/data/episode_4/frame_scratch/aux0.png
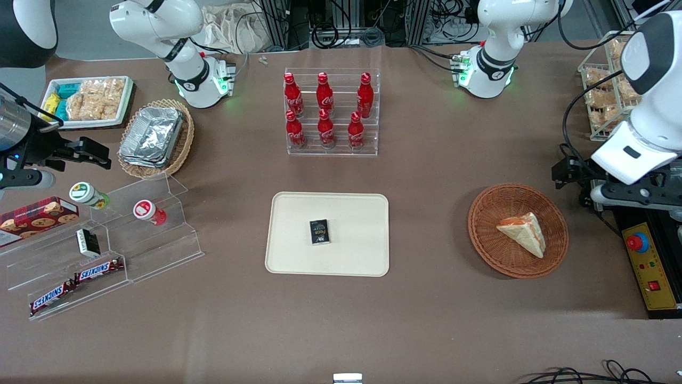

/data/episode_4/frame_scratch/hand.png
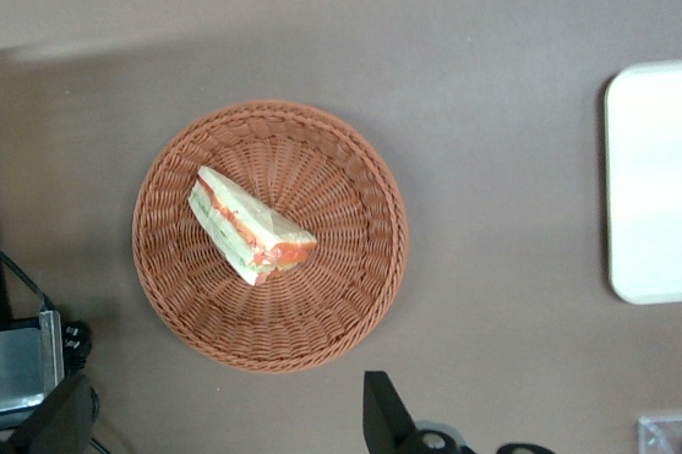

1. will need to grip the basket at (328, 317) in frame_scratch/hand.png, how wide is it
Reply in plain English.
Just about 29.1 centimeters.
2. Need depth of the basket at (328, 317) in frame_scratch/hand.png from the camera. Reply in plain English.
53.7 centimeters, roughly.
